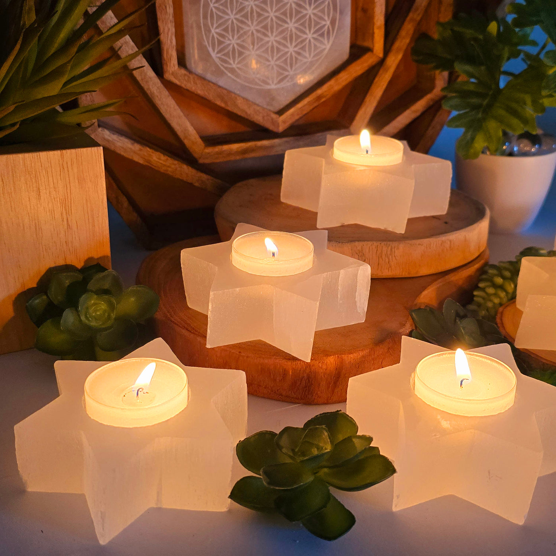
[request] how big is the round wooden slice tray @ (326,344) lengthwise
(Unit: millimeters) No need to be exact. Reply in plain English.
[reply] Looks like 141 mm.
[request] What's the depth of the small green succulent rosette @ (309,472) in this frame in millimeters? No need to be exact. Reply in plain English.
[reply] The depth is 373 mm.
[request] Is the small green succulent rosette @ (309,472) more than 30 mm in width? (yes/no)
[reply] Yes.
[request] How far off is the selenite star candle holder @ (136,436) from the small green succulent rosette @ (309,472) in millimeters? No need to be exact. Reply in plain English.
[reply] 64 mm or so.
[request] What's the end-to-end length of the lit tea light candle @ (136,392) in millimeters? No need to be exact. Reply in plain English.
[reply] 39 mm end to end.
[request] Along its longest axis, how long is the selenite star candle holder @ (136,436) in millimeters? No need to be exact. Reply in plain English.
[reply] Around 86 mm long.
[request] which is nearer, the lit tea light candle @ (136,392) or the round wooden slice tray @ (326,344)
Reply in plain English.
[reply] The lit tea light candle is closer to the camera.
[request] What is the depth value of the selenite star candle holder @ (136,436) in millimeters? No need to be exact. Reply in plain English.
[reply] Roughly 372 mm.
